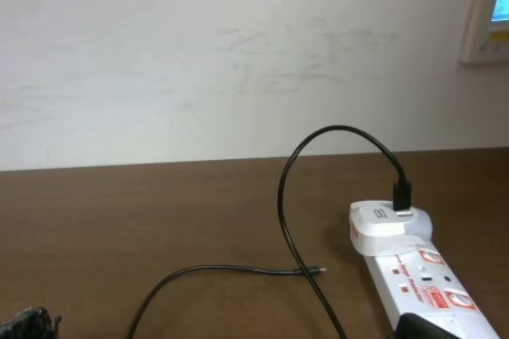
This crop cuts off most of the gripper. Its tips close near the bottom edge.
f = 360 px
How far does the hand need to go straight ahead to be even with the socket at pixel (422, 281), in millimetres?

176 millimeters forward.

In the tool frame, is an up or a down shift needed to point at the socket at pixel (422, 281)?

It's down.

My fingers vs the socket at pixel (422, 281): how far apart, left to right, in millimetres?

I'd say 166 millimeters right.

